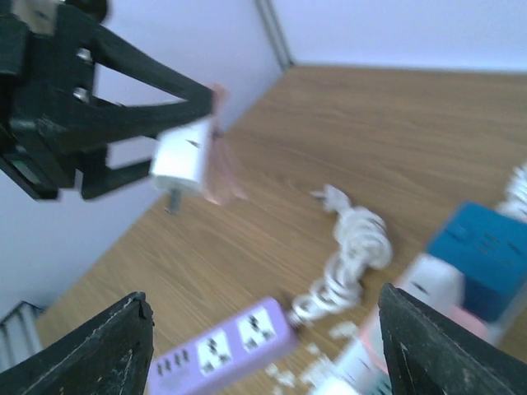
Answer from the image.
<question>Should a gripper that must stay clear of the purple power strip avoid moving right from the plug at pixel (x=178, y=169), as seen by the camera?
A) yes B) no</question>
<answer>A) yes</answer>
<question>Suppose an object were set at the exact midpoint of the plug and the purple power strip. Would it show up left of the plug in the image?
A) yes B) no</question>
<answer>B) no</answer>
<question>Sweeping a ruler's edge bottom-to-top across the picture, which object does it meet first, the plug or the purple power strip?
A) the purple power strip B) the plug</question>
<answer>A) the purple power strip</answer>
<question>Would a depth camera at this viewpoint give the purple power strip a greater depth reading than the plug?
A) yes B) no</question>
<answer>A) yes</answer>
